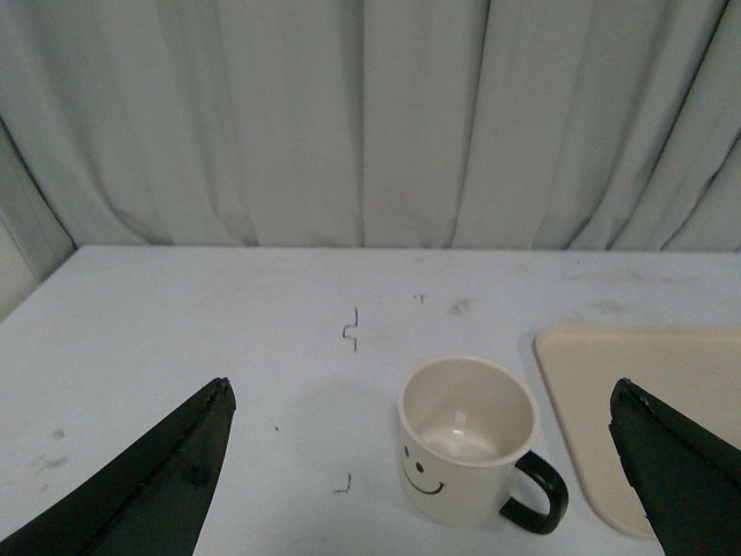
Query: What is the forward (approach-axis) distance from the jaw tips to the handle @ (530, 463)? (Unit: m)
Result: The handle @ (530, 463): 0.117m.
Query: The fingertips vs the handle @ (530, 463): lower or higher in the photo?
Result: The fingertips are higher in the photo.
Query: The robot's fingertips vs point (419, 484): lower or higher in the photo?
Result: In the photo, the robot's fingertips appear higher than point (419, 484).
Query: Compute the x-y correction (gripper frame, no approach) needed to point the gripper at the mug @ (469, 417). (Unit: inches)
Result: It's 2.9in right and 8.4in down.
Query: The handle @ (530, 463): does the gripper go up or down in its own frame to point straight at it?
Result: Shift down.
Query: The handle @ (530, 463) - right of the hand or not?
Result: yes
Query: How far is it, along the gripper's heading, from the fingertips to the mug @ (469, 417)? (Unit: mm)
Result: 195mm or so.
